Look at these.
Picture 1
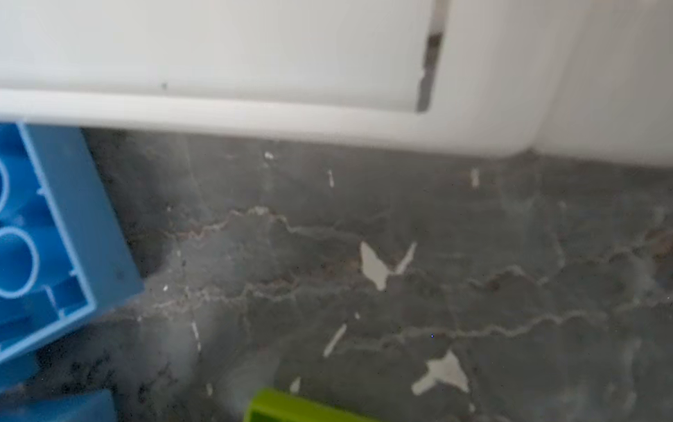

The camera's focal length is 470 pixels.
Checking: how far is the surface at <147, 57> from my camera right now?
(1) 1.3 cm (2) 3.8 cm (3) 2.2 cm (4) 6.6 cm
4
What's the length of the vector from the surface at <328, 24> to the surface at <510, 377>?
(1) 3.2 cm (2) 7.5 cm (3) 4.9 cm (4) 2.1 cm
2
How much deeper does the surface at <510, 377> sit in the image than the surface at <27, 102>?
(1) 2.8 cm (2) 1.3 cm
1
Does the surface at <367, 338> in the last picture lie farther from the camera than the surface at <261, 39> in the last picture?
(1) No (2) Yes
2
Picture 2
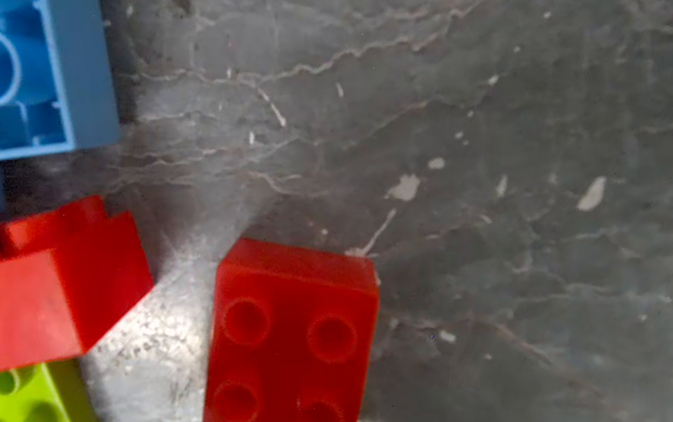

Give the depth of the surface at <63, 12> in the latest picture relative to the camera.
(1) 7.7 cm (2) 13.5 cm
1
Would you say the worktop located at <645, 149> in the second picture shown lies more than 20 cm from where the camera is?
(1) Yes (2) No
2
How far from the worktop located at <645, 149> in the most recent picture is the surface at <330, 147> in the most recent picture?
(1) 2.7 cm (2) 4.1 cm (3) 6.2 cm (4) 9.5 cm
3
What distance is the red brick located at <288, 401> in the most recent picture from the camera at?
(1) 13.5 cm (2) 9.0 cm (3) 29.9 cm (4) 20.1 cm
2
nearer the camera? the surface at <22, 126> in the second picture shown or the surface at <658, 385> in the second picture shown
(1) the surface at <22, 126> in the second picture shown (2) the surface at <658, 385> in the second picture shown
1
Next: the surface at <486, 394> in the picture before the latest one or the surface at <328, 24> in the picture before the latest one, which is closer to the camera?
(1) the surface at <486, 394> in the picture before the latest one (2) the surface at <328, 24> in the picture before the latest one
2
